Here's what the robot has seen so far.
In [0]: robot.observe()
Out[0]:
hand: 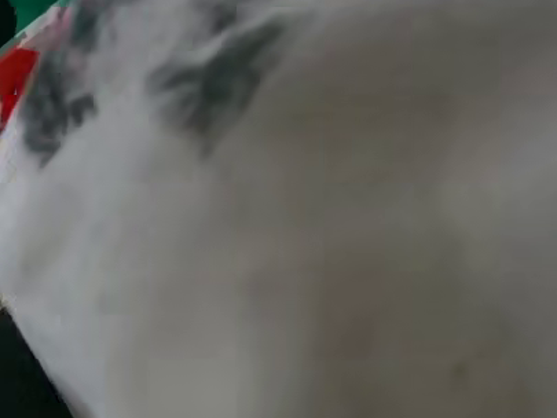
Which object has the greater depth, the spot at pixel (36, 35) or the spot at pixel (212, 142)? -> The spot at pixel (36, 35), it's more distant.
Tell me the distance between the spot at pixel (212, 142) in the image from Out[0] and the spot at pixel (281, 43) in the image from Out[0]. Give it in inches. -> ~0.6 inches
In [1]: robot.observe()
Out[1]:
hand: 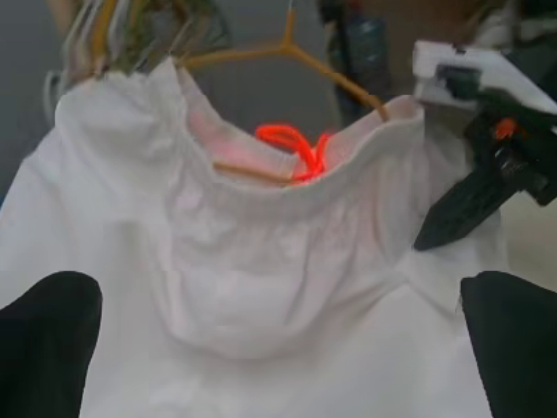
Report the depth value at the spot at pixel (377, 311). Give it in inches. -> Around 13.2 inches.
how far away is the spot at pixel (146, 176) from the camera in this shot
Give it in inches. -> I'd estimate 13.3 inches.
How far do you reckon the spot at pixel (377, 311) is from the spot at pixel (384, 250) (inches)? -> Looks like 1.5 inches.
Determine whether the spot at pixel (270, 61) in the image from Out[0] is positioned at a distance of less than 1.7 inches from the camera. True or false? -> False
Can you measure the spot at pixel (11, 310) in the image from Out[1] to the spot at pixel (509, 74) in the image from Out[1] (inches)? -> They're about 11.5 inches apart.
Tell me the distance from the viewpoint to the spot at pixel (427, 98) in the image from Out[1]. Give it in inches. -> I'd say 12.5 inches.
